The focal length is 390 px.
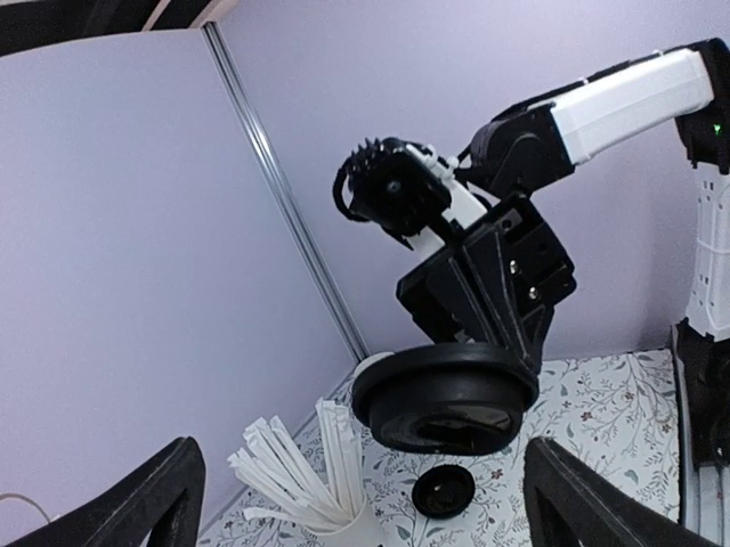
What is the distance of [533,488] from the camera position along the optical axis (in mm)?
85

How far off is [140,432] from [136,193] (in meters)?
0.431

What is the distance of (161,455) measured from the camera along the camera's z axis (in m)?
0.078

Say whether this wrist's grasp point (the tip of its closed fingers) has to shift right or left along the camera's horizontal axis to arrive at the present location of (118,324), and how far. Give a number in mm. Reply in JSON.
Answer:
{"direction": "left", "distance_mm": 414}

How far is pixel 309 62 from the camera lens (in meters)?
0.715

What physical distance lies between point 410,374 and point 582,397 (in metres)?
0.533

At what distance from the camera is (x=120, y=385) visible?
1.799ft

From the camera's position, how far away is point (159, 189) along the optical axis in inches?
26.28

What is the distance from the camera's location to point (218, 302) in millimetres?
732

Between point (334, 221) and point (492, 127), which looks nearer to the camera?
point (492, 127)

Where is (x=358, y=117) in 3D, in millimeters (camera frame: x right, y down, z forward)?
(-6, -292, 718)

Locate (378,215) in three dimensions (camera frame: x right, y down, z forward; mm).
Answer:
(8, -27, 199)

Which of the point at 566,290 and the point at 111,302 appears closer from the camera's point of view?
the point at 566,290

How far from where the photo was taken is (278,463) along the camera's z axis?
1.377 feet

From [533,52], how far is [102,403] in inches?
35.14

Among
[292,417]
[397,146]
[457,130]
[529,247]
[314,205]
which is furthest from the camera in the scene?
[314,205]

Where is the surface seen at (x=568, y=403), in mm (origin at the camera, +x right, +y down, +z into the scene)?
(328, 216, 533)

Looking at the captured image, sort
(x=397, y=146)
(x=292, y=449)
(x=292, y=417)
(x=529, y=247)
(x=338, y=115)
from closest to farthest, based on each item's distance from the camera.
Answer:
(x=397, y=146), (x=529, y=247), (x=292, y=449), (x=338, y=115), (x=292, y=417)

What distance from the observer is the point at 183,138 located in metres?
0.719

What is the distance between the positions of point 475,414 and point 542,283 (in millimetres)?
99

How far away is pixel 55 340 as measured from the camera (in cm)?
47.8

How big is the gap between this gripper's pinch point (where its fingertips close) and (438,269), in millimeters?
135

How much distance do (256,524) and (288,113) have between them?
82.0cm

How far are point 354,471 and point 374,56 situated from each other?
2.174 feet

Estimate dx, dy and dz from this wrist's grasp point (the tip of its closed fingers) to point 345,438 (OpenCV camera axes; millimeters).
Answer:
(-18, 122, 279)

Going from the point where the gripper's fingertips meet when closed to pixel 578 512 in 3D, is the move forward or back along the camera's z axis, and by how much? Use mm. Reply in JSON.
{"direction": "back", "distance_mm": 31}

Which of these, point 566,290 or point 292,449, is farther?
point 292,449
